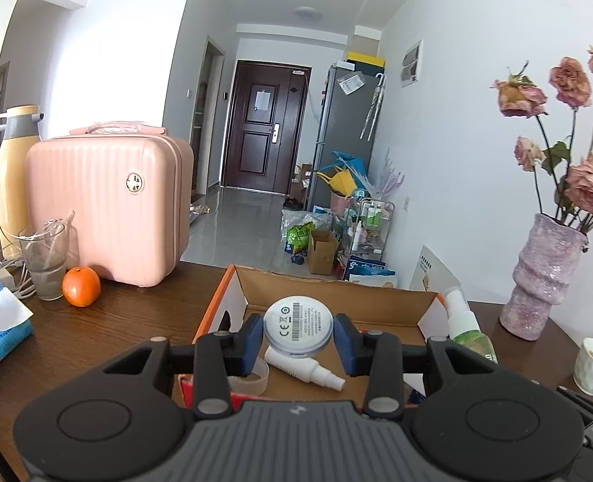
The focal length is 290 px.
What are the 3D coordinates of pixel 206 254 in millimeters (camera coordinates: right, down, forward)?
(-752, 113, 2359)

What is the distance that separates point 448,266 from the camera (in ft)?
3.856

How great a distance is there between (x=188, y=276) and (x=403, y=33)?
2706mm

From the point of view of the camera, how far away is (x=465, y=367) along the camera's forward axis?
0.078 m

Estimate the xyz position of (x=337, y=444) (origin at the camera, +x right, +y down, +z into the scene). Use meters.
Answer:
(0.008, 0.039, 0.046)

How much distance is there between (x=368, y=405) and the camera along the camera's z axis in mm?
59

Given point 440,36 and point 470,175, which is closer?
point 470,175

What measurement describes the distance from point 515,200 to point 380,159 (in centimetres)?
182.5

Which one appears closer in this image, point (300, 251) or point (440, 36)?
point (440, 36)

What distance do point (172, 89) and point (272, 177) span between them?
2.498 meters

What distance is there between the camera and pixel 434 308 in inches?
16.48

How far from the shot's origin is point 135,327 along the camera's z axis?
0.343 metres

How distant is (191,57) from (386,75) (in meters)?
2.010

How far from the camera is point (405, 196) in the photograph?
5.969 feet

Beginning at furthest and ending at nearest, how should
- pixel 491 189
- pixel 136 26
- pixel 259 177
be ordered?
pixel 259 177, pixel 136 26, pixel 491 189

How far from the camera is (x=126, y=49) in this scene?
1985 millimetres

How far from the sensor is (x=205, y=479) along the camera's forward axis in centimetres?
3.5

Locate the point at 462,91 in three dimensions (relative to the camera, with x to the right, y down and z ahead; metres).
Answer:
(0.813, -0.743, 1.137)

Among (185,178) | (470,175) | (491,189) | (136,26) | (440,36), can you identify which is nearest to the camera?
(185,178)

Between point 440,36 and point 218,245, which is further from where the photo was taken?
point 218,245

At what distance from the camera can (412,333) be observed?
0.430m

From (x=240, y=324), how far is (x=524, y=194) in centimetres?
93.3

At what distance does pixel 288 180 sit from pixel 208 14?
112.10 inches
